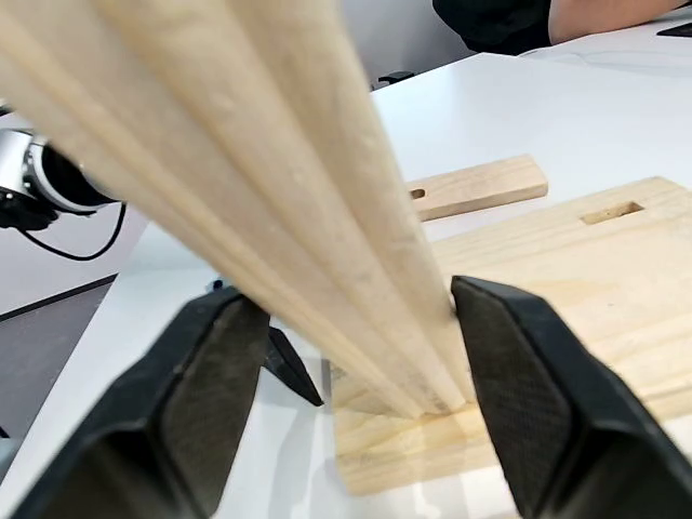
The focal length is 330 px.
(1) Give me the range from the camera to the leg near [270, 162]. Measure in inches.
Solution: I'd estimate 2.3 in.
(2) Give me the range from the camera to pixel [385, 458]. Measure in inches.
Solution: I'd estimate 5.3 in.
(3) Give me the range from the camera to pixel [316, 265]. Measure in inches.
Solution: I'd estimate 2.9 in.
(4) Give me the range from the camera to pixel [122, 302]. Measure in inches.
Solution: I'd estimate 12.4 in.
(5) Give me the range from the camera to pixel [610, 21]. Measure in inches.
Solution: I'd estimate 24.2 in.
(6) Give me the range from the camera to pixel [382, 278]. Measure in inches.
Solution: I'd estimate 3.2 in.
